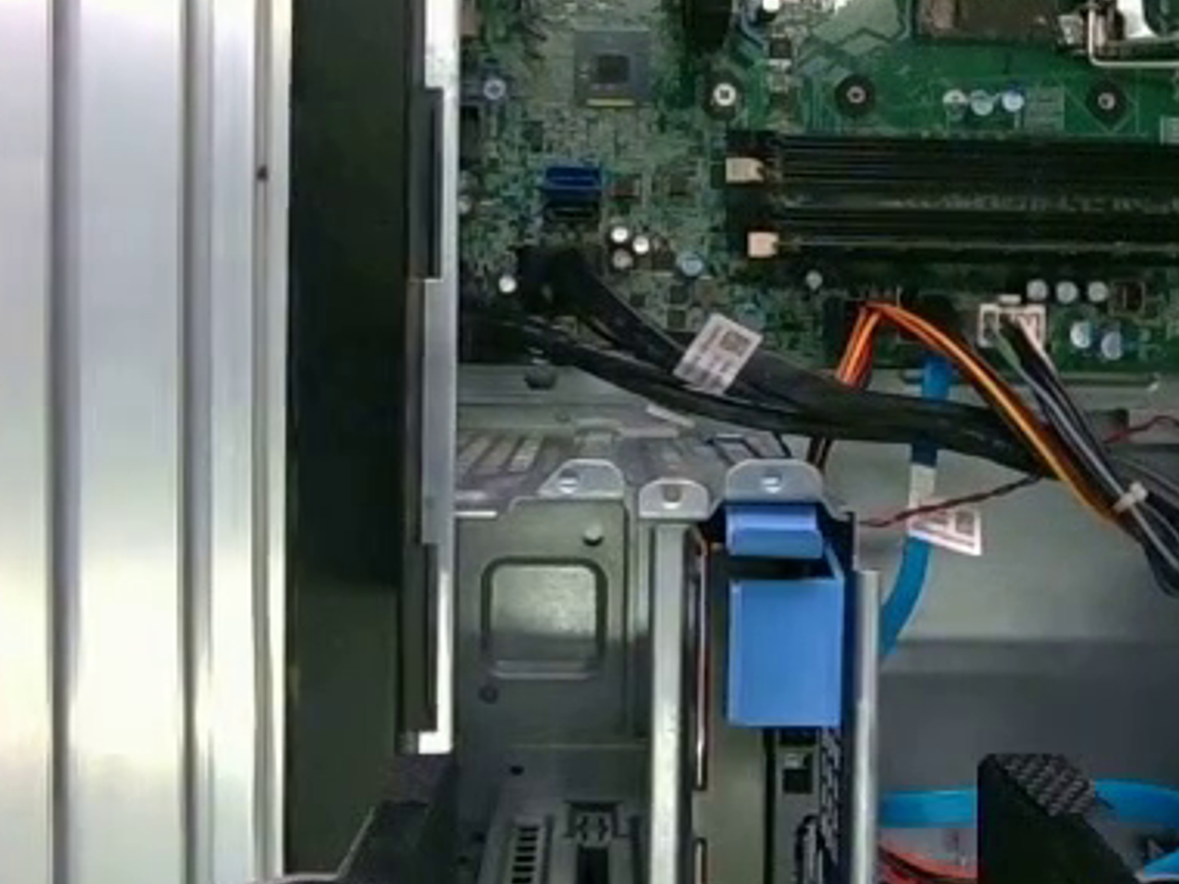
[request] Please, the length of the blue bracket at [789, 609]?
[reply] 1.5in.
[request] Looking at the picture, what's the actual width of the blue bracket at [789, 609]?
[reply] 0.8in.
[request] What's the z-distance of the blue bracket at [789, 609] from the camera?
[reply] 8.7in.
